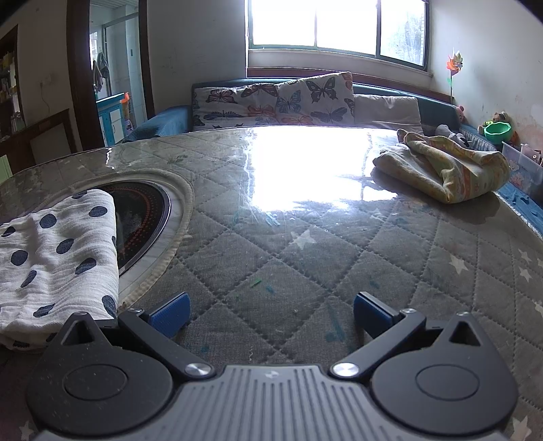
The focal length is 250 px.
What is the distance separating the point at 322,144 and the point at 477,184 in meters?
0.272

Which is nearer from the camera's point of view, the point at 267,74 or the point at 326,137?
the point at 326,137

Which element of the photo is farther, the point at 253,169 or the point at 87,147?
the point at 87,147

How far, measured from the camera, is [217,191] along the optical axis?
0.281m

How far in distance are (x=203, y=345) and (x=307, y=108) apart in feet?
5.767

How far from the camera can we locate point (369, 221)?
23.3cm

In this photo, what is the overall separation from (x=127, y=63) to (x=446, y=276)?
15.048 ft

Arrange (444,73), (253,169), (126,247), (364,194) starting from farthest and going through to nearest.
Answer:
(444,73) > (253,169) > (364,194) > (126,247)

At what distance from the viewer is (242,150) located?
38.8 cm

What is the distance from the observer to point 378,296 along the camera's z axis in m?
0.161

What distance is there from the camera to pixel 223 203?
0.851 ft

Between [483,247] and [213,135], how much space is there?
0.485m

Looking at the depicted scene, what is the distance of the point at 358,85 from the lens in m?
1.637

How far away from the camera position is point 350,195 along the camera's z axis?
0.274 m

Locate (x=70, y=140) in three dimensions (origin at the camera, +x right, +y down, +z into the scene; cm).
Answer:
(-194.9, -92.9, 171.5)

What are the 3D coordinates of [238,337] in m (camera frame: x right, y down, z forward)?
(-0.020, 0.060, 0.139)

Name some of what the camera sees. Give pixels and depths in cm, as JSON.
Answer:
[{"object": "crumpled yellow garment", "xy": [445, 170], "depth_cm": 28.9}, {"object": "round black inset", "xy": [143, 217], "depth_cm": 24.5}]

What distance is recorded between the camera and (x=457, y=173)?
27.2 cm
